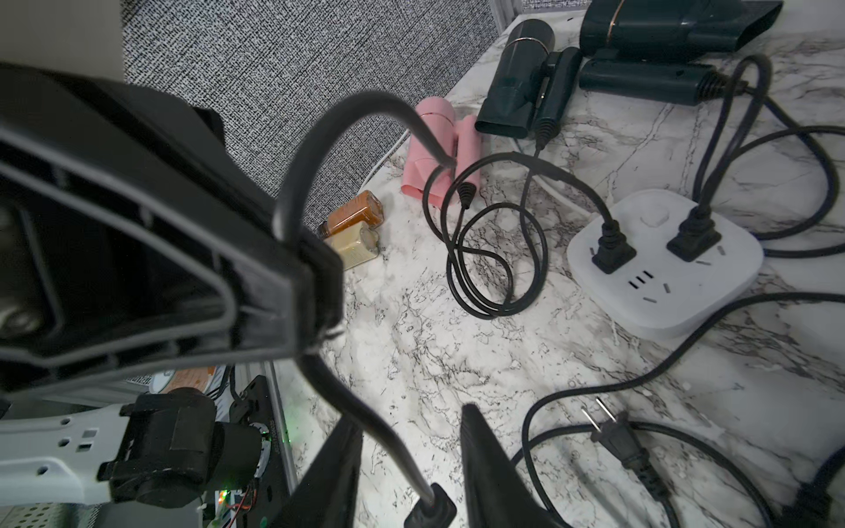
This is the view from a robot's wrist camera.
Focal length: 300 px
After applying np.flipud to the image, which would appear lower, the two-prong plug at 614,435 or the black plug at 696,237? the black plug
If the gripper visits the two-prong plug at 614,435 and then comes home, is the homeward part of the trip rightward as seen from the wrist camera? no
